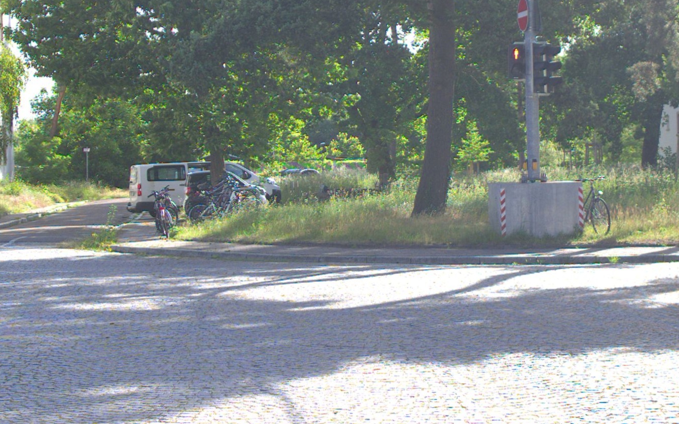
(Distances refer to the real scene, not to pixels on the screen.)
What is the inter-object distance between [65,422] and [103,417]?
451 millimetres

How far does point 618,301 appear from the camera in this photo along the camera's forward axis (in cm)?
1856

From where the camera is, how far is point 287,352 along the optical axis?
1397 centimetres

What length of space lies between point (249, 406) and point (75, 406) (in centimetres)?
116

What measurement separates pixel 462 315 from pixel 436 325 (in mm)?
930

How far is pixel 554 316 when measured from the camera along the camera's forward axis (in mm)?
17030

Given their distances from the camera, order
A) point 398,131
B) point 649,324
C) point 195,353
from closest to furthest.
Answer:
1. point 195,353
2. point 649,324
3. point 398,131

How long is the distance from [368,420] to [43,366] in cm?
382

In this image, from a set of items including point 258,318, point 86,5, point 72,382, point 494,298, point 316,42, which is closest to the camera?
point 72,382

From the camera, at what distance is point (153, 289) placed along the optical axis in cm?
2129

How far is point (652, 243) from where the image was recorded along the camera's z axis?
28.5 meters

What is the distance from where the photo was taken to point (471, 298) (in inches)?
748

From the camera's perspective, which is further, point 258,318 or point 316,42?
point 316,42

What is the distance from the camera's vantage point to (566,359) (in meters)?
13.3

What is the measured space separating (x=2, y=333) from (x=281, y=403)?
597 cm

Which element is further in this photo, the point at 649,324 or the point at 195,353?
the point at 649,324

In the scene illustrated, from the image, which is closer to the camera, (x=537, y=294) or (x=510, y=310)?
(x=510, y=310)

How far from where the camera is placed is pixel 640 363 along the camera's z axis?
13038 millimetres

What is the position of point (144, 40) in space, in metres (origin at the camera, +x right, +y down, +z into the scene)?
(-6.00, -5.26, 53.33)

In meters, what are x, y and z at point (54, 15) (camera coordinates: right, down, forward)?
(-7.93, -5.44, 48.10)

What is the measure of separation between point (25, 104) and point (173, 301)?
41.9 m

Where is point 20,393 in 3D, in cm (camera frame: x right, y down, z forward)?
(-215, 122, 1164)

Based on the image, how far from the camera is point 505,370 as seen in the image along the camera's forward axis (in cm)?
1256
